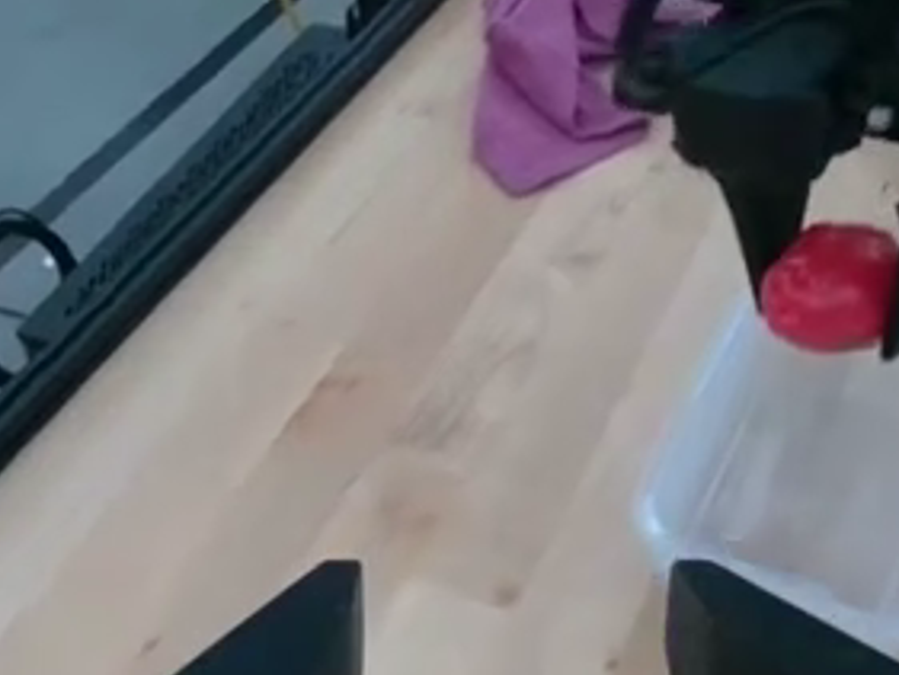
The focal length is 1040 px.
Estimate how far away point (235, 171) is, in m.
0.610
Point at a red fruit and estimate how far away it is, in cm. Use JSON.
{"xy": [823, 295], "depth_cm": 35.6}
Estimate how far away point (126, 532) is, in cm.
46.5
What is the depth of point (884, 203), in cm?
57.3
